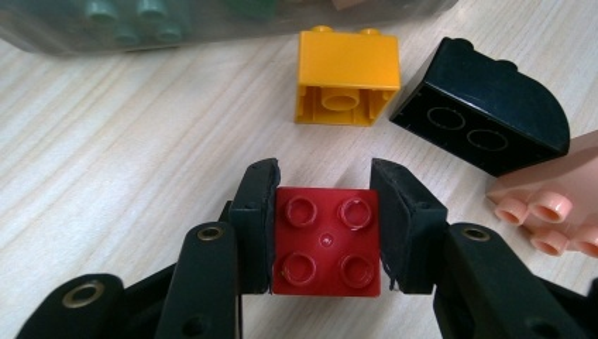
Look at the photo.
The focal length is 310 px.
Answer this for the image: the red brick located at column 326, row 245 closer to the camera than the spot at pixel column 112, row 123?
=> Yes.
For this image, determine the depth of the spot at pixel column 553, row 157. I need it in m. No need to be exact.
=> 0.09 meters.
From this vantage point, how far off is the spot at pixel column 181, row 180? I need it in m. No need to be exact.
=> 0.12 meters.
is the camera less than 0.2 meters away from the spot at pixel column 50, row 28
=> Yes.
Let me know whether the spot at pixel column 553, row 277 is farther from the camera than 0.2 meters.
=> No.
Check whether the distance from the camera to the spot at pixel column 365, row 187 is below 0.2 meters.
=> Yes.
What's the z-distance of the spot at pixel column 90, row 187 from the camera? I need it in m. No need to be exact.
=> 0.11 meters.
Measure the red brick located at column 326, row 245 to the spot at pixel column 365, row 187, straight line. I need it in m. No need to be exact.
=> 0.04 meters.
